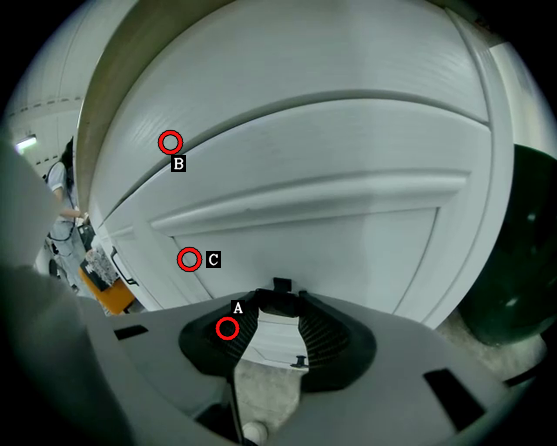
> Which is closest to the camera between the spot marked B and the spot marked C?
the spot marked B
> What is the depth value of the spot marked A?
1.9 inches
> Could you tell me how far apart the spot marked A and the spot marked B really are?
4.4 inches
